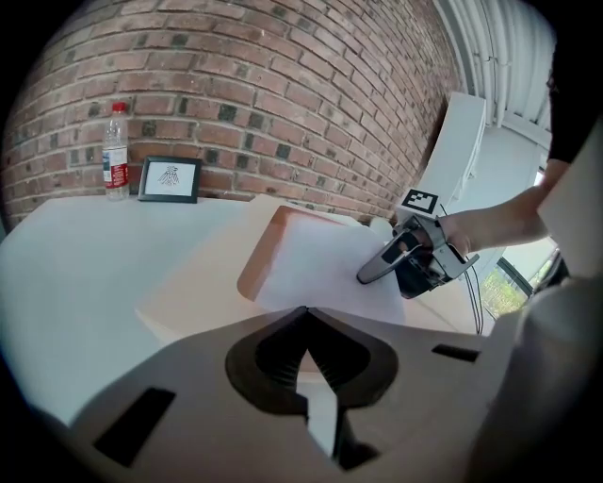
Looking at this photo, is point (316,109) or point (366,154) farther from where the picture was taken?

point (366,154)

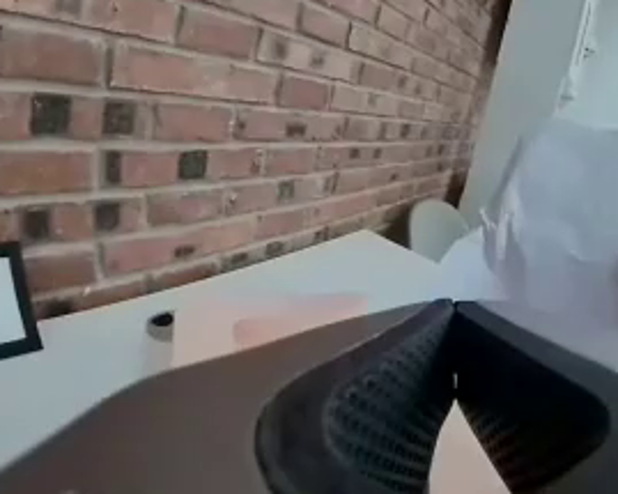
Looking at this photo, is point (593,111) or point (325,350) farther from where the picture was taken?

point (593,111)

